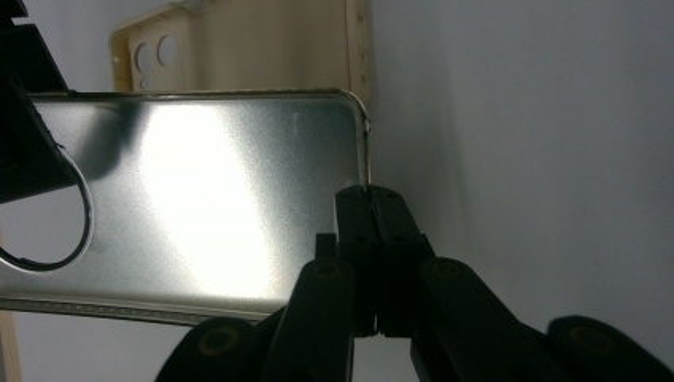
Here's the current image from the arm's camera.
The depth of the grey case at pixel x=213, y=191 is 10.9 cm.
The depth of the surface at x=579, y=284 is 12.5 cm.
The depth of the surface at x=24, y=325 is 32.5 cm.
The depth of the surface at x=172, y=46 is 20.8 cm.
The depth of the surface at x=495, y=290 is 13.8 cm.
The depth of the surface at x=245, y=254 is 11.4 cm.
